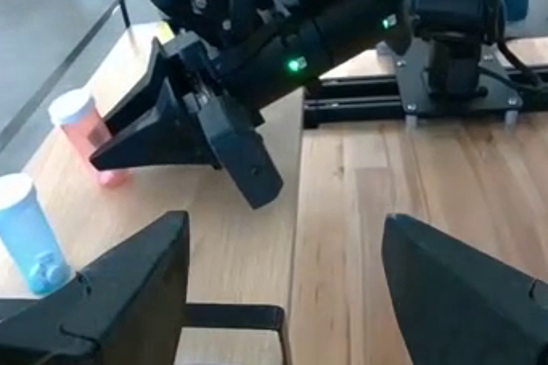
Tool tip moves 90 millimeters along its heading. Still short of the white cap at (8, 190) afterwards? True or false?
True.

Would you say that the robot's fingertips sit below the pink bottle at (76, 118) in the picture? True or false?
True.

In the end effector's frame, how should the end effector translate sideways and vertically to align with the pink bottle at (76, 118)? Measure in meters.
Left by 0.119 meters / down by 0.038 meters.

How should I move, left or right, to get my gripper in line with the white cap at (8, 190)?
Left.

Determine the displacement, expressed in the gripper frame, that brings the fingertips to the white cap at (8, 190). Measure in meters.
Left by 0.125 meters / down by 0.048 meters / forward by 0.129 meters.

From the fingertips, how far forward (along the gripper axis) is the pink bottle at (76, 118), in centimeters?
21.5 centimeters.

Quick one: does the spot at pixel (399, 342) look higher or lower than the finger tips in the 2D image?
Lower.

